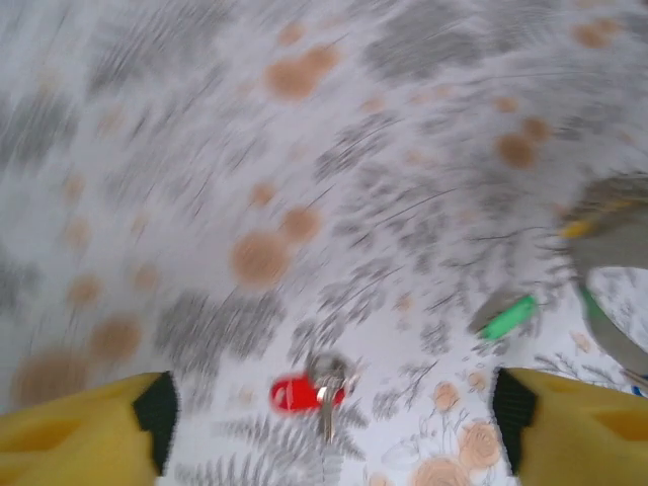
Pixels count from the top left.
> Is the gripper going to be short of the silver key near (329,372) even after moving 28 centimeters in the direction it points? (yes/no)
No.
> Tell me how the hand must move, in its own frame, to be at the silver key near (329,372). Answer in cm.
Left 0.1 centimeters, down 12.1 centimeters, forward 13.1 centimeters.
